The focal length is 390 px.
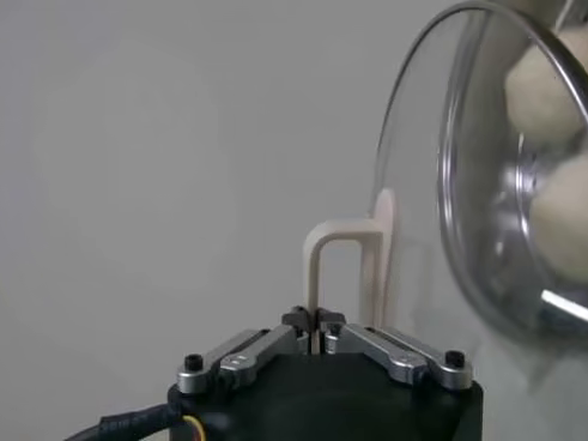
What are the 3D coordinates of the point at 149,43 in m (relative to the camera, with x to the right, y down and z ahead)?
(-0.197, -0.239, 0.531)

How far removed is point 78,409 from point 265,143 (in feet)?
1.889

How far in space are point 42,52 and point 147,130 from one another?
0.172 m

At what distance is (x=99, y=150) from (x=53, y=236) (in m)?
0.158

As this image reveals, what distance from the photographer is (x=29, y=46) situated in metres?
0.530

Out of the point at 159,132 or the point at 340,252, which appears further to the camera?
the point at 340,252

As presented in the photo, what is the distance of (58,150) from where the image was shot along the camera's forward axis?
1.864 ft

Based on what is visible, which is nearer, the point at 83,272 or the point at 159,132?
the point at 159,132

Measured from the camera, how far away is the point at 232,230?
59.9cm

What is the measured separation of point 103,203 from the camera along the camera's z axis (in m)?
0.587

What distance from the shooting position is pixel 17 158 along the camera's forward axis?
571 mm

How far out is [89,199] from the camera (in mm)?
586

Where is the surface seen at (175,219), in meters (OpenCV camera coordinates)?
(-0.179, -0.001, 0.594)

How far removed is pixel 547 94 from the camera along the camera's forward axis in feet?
0.881

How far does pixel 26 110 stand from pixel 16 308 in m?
0.317

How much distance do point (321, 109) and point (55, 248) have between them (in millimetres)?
458

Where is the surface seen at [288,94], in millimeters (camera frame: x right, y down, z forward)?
(-8, -174, 543)

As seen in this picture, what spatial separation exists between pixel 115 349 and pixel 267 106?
47.2cm

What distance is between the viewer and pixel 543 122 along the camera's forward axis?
0.280 meters

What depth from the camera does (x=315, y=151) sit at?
0.565 meters

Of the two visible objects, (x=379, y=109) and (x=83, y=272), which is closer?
(x=379, y=109)
